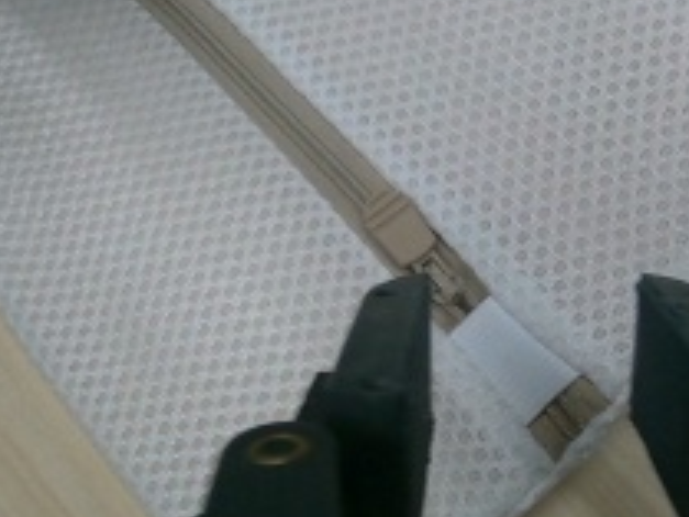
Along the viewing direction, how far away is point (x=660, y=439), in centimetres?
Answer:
8.3
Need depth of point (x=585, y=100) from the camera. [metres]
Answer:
0.155
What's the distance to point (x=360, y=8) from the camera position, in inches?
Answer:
7.0
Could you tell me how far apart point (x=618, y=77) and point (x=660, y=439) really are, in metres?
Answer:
0.098
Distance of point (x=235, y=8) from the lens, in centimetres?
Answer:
18.7
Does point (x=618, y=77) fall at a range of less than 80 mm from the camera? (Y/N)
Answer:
N
